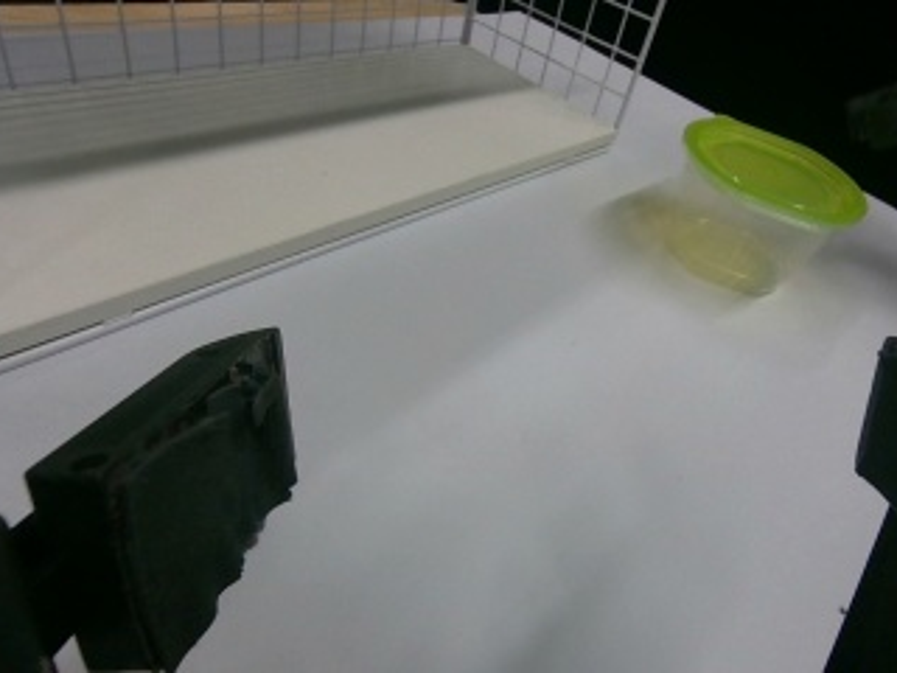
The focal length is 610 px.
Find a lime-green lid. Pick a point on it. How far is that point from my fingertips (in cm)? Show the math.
Where the fingertips would meet: pixel (570, 377), depth ≈ 11.4 cm
Lime-green lid: pixel (761, 164), depth ≈ 34.3 cm
Forward = object depth − fingertip depth = 34.3 − 11.4 = 22.9 cm
Right of the fingertips ≈ 12.7 cm
Down from the fingertips ≈ -10.5 cm
Distance = √(forward² + right² + down²) = √(22.9² + 12.7² + (-10.5)²) = 28.2 cm
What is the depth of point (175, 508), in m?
0.064
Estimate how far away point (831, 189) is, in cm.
32.9
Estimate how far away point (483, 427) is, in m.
0.225
